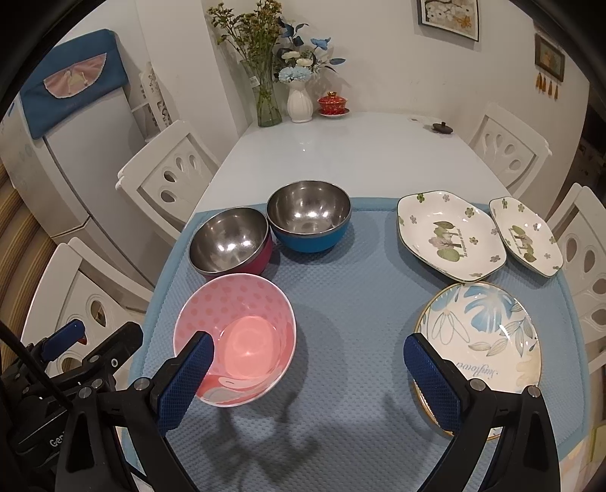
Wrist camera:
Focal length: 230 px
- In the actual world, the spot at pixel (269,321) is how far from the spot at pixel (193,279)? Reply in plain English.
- I'd say 6.0 in.
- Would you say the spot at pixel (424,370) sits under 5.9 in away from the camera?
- Yes
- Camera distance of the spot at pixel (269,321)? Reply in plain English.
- The spot at pixel (269,321) sits about 10.8 in away.
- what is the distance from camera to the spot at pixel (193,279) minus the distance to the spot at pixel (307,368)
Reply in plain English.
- Depth difference is 3.8 in.
